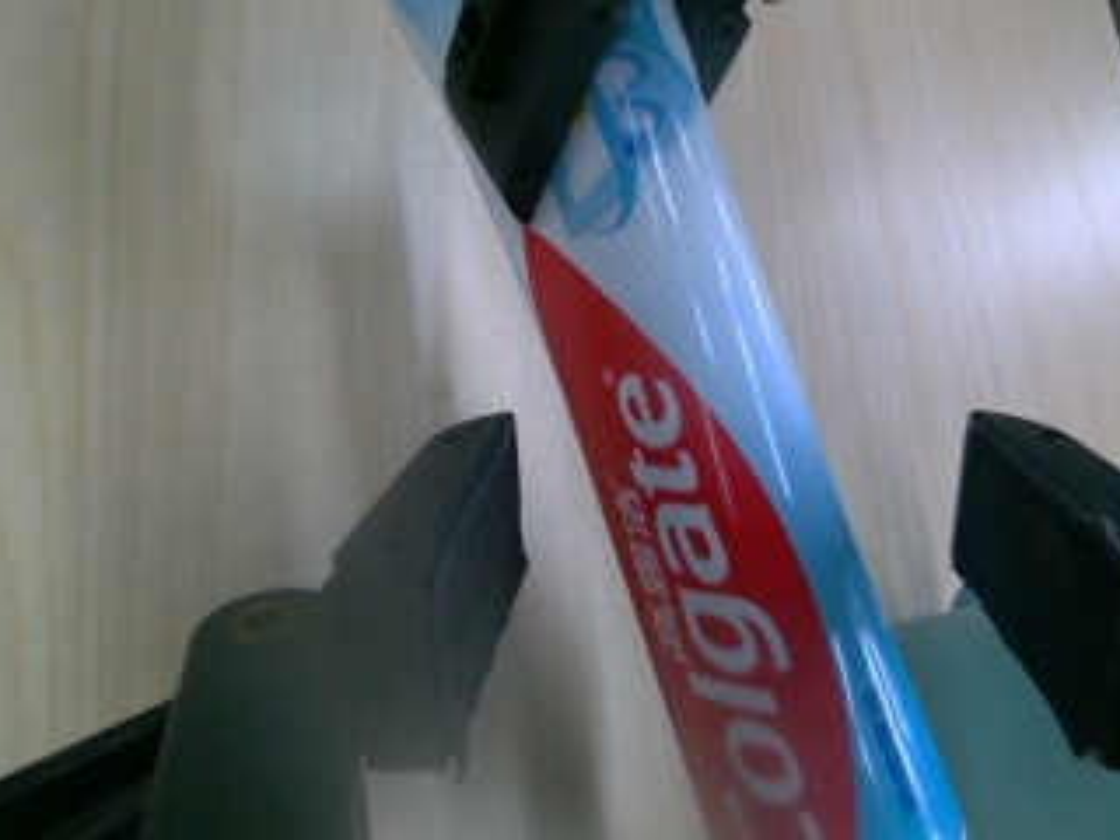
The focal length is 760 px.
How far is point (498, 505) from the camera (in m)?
0.091
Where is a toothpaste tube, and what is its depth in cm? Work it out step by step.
Pixel: (799, 722)
Edges: (598, 489), (809, 414)
Apparent size = √((809 - 598)² + (489 - 414)²) = 224 px
Physical size ≈ 3.2 cm
Depth = focal length · physical size / apparent size = 760 · 3.2 / 224 = 10.9 cm
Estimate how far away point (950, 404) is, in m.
0.280
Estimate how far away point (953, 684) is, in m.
0.181
